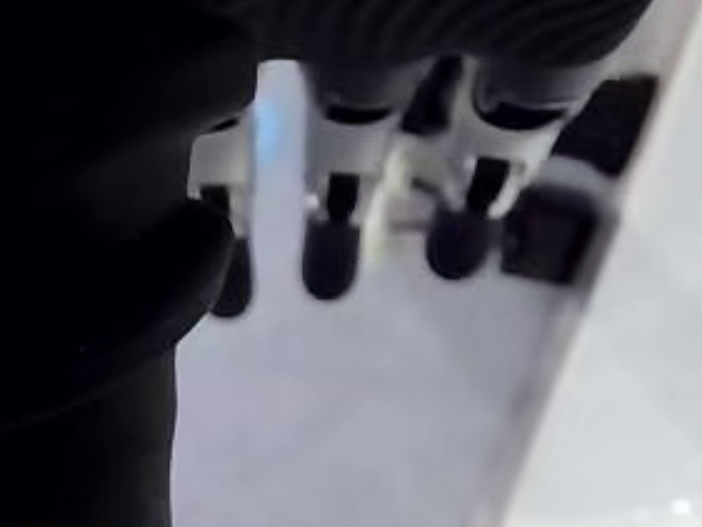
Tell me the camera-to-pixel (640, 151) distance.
39.6cm
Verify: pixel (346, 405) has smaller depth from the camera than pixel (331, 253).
nope
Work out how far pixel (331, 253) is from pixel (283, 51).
9.1cm
